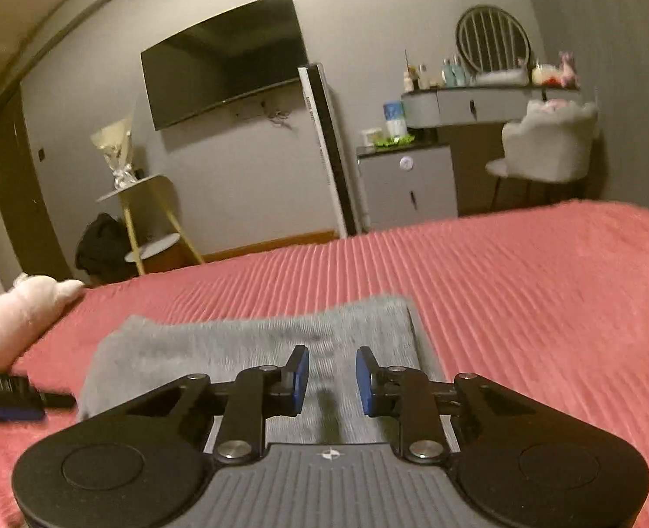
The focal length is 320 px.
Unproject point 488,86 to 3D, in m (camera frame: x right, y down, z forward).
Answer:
(0.709, -0.787, 1.139)

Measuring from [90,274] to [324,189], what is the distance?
1821 mm

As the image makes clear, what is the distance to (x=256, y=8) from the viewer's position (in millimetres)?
1440

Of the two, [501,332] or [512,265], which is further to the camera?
[512,265]

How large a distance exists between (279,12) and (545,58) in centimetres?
157.3

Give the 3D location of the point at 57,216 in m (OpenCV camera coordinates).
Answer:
(-2.533, -0.484, 2.287)

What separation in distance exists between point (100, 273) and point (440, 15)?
2764mm

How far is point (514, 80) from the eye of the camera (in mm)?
1113

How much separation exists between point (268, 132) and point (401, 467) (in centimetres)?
207.5

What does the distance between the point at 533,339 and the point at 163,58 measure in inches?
91.26

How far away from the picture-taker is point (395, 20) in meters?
1.39

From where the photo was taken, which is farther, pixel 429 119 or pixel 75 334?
pixel 429 119

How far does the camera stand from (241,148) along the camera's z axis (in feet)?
6.45

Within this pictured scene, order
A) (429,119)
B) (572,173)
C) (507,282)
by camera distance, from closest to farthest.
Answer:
(507,282) < (572,173) < (429,119)

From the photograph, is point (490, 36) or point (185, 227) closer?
point (490, 36)

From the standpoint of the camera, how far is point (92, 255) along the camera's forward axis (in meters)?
1.93

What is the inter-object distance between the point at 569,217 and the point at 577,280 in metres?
0.20

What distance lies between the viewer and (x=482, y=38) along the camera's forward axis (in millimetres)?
1318

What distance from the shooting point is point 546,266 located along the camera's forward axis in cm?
33.2

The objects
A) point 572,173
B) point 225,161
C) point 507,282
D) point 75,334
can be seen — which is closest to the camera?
point 507,282

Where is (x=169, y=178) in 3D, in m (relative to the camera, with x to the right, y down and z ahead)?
(-1.114, -0.621, 2.097)

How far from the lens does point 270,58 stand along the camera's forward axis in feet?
5.24

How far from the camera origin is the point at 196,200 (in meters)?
2.14
